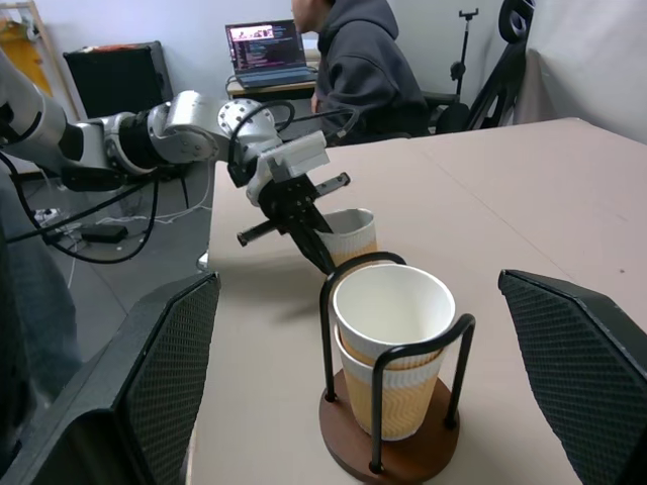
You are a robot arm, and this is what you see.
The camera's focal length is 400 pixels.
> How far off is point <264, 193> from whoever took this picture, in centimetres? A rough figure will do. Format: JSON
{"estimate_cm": 38}
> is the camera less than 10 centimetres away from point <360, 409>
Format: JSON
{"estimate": false}
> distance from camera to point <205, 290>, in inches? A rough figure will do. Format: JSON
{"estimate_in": 4}
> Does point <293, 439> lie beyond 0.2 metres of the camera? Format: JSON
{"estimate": true}
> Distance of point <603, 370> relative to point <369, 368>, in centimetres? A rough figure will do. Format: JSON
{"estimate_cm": 16}
